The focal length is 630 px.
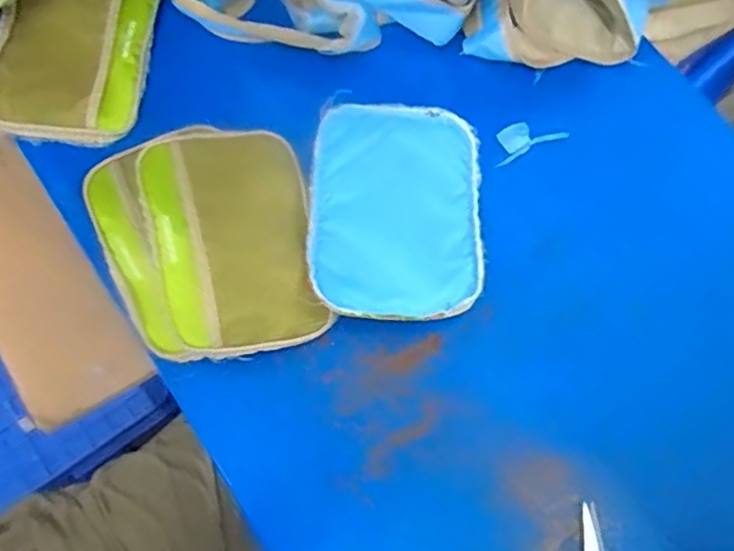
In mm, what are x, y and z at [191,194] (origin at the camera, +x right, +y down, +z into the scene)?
(-139, -64, 502)

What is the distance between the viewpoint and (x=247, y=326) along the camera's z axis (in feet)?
1.592

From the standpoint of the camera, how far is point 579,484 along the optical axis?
0.492 meters

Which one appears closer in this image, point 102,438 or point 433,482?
point 433,482

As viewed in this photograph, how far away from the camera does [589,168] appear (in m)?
0.582

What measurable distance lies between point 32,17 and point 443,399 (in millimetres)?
504

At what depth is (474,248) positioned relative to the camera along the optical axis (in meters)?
0.530

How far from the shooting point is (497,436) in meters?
0.498

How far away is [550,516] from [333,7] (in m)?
0.470

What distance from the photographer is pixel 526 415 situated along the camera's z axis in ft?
1.665

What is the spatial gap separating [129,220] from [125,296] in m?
0.061

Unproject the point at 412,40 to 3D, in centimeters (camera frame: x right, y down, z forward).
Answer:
(4.4, -22.8, 61.4)

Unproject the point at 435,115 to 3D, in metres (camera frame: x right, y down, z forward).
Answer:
(0.062, -0.145, 0.574)

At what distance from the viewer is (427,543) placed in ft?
1.551

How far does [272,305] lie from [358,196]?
0.409 ft

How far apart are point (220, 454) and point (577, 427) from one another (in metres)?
0.286

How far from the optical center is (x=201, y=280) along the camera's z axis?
1.599 feet

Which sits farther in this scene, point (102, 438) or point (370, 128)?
point (102, 438)

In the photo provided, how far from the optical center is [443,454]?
1.618ft

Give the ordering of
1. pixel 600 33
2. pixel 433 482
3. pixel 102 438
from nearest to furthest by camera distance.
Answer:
pixel 433 482
pixel 600 33
pixel 102 438

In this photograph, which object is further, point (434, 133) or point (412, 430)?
point (434, 133)

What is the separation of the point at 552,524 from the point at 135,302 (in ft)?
1.204

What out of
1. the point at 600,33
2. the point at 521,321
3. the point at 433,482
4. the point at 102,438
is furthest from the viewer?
the point at 102,438
